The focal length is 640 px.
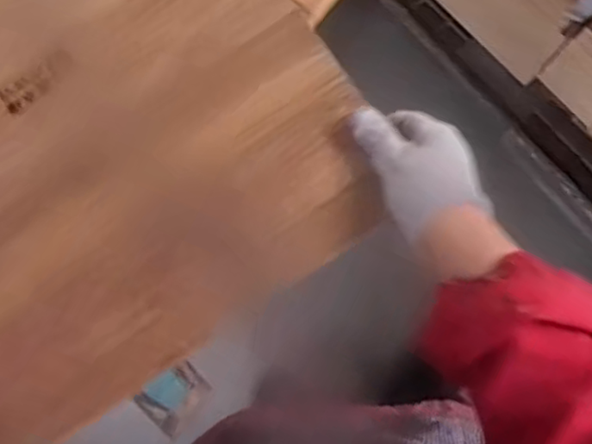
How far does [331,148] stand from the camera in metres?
0.49

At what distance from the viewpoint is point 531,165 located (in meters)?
1.24

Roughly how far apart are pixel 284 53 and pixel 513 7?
0.79m

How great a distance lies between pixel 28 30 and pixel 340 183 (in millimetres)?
315

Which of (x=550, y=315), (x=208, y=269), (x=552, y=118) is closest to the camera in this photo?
(x=550, y=315)

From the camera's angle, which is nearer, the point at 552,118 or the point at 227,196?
the point at 227,196

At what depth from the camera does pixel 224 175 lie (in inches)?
19.87

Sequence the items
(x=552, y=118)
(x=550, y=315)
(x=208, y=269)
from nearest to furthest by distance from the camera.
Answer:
(x=550, y=315) < (x=208, y=269) < (x=552, y=118)

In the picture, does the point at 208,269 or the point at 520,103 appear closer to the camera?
the point at 208,269

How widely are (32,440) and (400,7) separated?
3.375 feet

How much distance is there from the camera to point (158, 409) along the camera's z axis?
131.4 centimetres

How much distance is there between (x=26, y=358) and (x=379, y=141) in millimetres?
319

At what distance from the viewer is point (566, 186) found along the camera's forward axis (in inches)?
48.55

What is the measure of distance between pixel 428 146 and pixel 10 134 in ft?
1.15

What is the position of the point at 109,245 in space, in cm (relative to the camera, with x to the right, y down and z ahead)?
(-14.8, 1.6, 51.8)

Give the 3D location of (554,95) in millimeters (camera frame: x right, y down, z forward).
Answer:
(486, -240, 1180)

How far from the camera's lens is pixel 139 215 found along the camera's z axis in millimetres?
517

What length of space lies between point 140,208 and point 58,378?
0.462 ft

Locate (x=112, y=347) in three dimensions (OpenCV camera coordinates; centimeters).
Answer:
(-14.0, 9.3, 50.9)

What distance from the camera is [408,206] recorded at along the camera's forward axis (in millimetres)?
444

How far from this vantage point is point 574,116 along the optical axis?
3.857 ft

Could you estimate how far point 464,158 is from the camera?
1.538 feet
